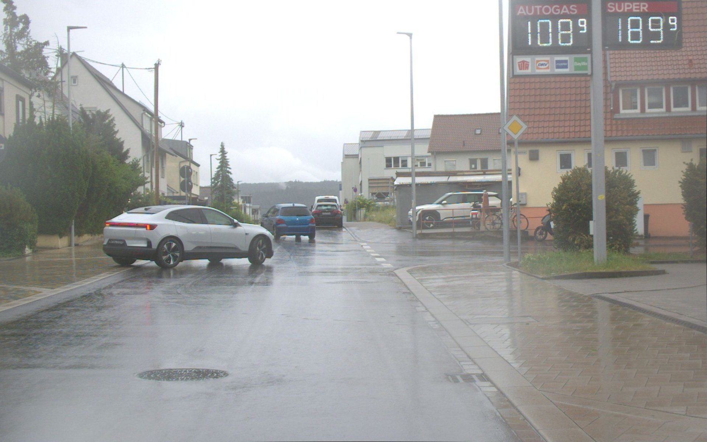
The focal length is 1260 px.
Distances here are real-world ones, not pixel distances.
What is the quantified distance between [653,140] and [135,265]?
974 inches

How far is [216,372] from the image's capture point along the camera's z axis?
37.6 feet

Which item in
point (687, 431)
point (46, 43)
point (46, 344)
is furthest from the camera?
point (46, 43)

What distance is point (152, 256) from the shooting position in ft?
100

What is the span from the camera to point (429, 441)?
8.28 m

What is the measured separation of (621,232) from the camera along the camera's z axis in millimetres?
30969

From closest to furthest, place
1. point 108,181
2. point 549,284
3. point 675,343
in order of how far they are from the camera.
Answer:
point 675,343, point 549,284, point 108,181

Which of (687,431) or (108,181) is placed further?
(108,181)

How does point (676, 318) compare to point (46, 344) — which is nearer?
point (676, 318)

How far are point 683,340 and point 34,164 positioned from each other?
112 feet

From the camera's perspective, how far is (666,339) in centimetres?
1322

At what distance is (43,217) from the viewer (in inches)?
1573

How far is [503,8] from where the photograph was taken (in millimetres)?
27248

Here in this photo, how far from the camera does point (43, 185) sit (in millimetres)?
43869

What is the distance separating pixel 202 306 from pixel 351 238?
129ft

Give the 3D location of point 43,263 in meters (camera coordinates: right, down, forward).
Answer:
(-9.65, 1.45, 39.55)

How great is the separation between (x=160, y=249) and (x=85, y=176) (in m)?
14.9

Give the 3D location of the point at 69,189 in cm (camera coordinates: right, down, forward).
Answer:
(-986, -95, 4410)

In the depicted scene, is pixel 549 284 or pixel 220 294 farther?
pixel 220 294

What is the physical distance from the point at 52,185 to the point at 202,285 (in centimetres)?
1444

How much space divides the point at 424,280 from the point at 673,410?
15.6 meters

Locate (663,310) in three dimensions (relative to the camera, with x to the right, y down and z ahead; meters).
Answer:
(4.13, 1.23, 16.67)

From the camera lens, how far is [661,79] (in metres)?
48.8
